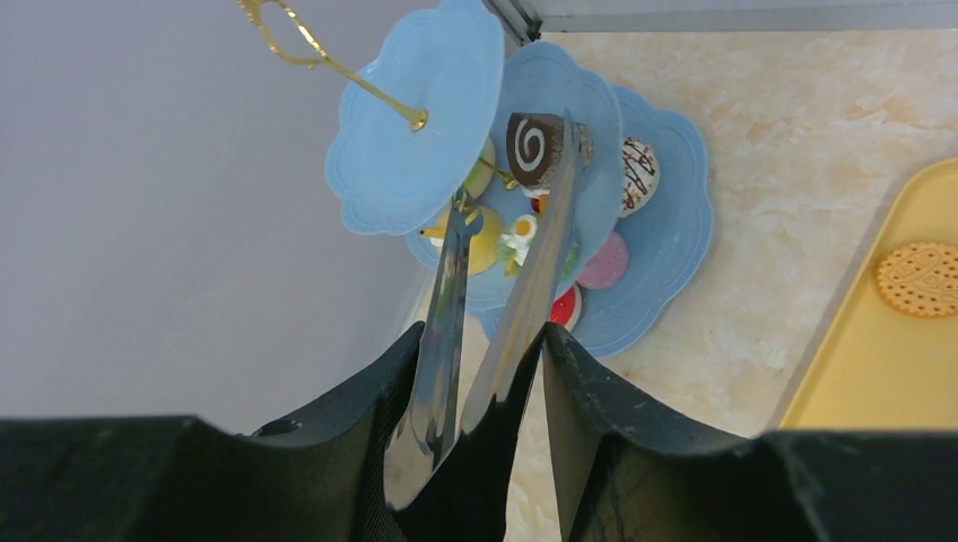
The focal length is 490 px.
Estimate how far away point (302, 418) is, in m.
0.08
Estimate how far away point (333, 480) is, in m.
0.05
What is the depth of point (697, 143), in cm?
38.7
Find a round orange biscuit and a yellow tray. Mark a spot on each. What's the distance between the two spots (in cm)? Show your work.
Round orange biscuit: at (916, 277), depth ≈ 29.5 cm
Yellow tray: at (879, 383), depth ≈ 29.9 cm
Difference in the image plane ≈ 6.9 cm
Depth difference = 29.9 - 29.5 = 0.4 cm
Straight-line distance = √(difference in the image plane² + depth difference²) = √(6.9² + 0.4²) = 6.9 cm
